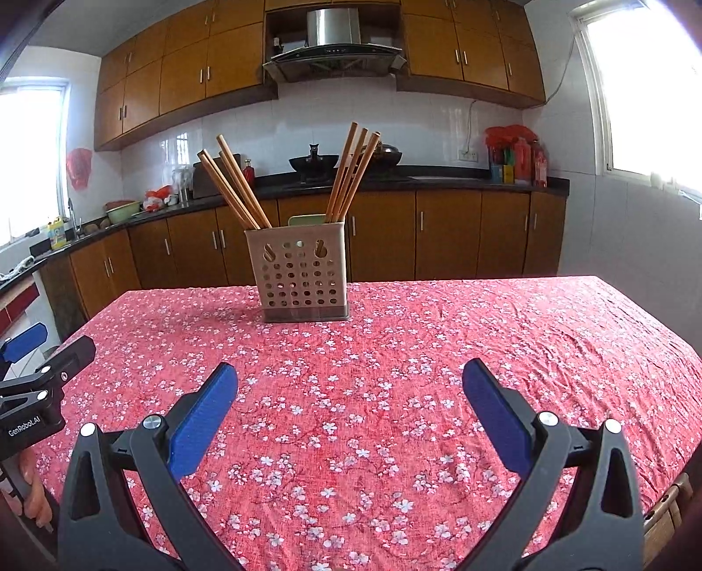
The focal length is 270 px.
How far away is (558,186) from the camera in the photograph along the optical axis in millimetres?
1445

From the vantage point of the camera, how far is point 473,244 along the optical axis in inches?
60.56

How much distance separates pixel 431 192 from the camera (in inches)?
55.54

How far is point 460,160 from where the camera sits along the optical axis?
6.078 feet

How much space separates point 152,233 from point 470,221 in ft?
6.649

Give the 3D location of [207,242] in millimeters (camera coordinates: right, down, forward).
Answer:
(-866, -259, 1469)

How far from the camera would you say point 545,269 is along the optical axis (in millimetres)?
1616

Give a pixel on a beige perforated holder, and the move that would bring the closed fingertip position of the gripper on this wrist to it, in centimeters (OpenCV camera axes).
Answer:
[301, 275], offset (-6.9, -5.1, 23.8)

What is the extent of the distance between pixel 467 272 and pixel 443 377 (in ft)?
4.915

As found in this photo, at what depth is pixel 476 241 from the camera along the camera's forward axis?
153.1cm

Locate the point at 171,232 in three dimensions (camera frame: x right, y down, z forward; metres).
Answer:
(-1.139, -0.336, 1.428)

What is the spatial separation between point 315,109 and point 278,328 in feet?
6.198

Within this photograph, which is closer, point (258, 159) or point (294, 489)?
point (294, 489)

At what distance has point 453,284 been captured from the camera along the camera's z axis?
1.616 feet

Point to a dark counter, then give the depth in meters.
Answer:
[439, 180], 1.484 meters

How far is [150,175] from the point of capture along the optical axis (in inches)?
70.06

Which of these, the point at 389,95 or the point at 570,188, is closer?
the point at 570,188

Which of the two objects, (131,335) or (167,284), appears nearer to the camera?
(131,335)

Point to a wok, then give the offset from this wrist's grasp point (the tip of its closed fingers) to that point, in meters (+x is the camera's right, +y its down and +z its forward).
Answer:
(313, 166), offset (-0.226, -0.749, 1.373)

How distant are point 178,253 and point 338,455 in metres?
1.731
